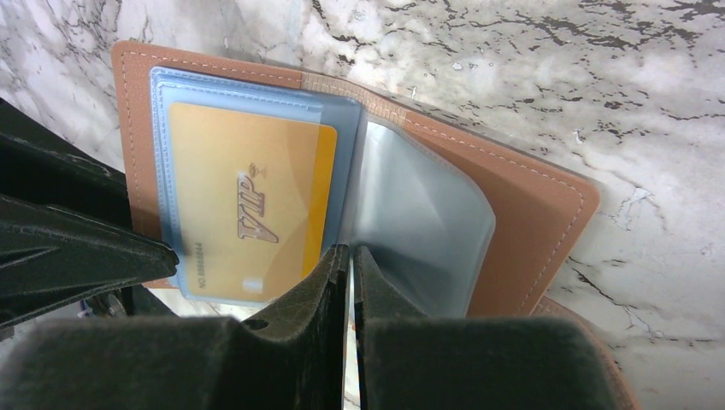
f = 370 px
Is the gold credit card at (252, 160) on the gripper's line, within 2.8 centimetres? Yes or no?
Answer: No
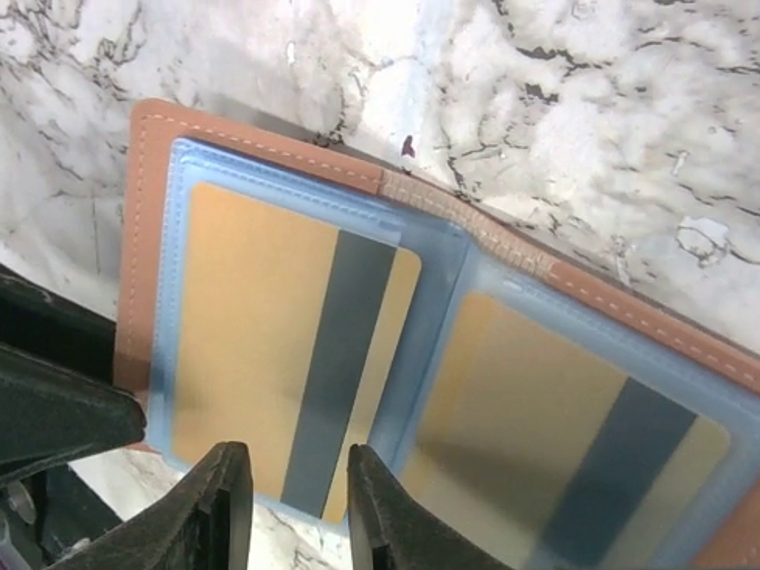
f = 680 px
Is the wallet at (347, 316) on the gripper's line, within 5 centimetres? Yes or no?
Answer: Yes
